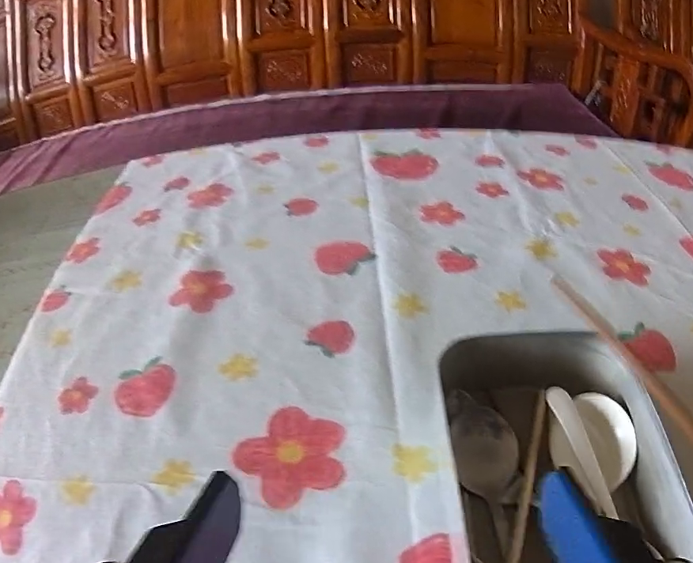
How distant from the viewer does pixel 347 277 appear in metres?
0.410

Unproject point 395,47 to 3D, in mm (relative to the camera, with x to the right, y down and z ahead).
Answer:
(114, -613, 1161)

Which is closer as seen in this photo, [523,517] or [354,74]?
[523,517]

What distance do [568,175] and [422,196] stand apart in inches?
7.85

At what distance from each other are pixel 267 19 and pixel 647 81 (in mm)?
917

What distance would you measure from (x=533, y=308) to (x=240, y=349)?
0.230 metres

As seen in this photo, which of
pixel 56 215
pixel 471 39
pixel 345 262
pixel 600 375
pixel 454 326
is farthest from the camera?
pixel 471 39

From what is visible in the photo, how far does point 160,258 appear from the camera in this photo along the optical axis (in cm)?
45.3

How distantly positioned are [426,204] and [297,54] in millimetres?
878

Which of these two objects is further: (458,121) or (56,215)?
(458,121)

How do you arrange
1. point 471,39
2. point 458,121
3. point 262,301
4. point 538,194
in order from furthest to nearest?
point 471,39
point 458,121
point 538,194
point 262,301

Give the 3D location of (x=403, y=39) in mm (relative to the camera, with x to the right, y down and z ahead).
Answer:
(131, -633, 1150)

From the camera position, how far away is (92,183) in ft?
2.039

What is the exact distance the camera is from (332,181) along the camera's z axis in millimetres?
545

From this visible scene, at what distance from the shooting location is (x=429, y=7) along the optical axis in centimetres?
111.3

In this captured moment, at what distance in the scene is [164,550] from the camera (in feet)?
0.258

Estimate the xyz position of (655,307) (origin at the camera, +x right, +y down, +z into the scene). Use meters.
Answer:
(0.267, 0.015, 0.362)

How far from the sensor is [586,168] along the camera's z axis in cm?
56.8

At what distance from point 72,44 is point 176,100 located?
0.395 m

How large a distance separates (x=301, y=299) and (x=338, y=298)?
31mm

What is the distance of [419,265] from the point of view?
417 millimetres

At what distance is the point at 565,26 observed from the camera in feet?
3.637

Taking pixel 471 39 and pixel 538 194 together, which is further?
pixel 471 39
